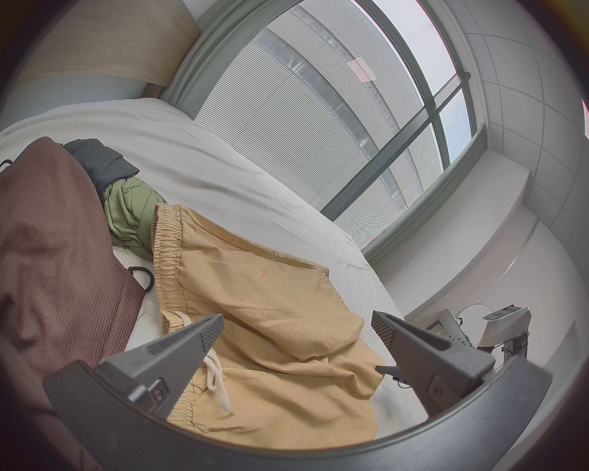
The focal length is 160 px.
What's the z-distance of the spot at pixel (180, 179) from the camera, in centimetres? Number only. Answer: 30.9
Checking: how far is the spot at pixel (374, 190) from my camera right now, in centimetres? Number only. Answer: 133.0
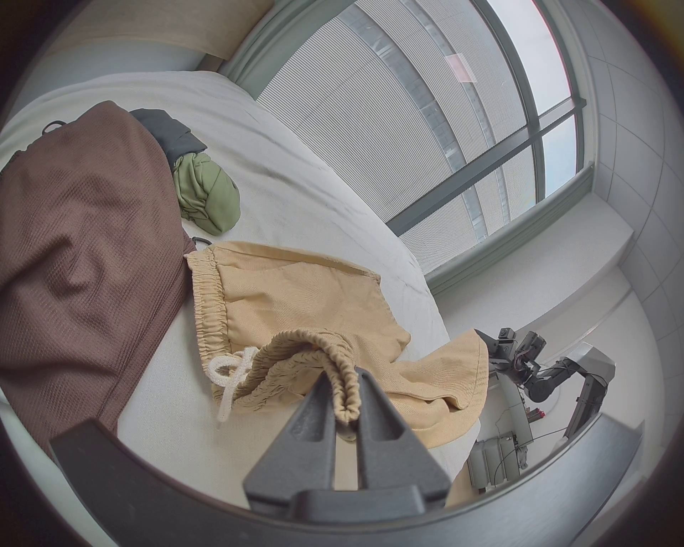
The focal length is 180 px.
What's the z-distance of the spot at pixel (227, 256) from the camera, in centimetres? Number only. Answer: 19.2
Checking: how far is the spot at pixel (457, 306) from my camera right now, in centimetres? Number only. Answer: 185.6
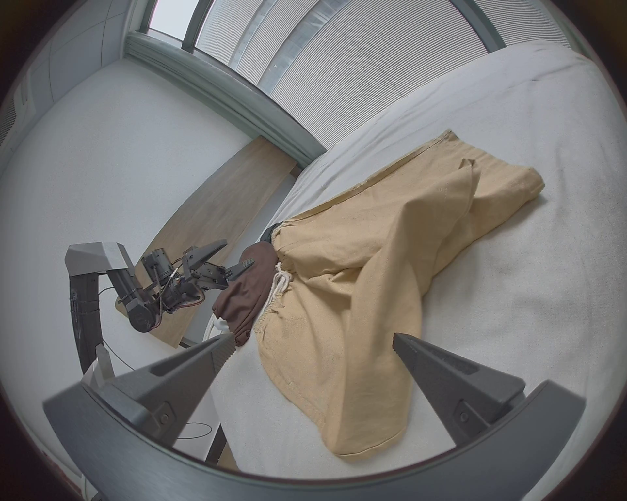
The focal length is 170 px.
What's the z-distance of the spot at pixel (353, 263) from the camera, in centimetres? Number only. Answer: 19.5
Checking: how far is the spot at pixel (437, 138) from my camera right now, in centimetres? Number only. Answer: 23.0
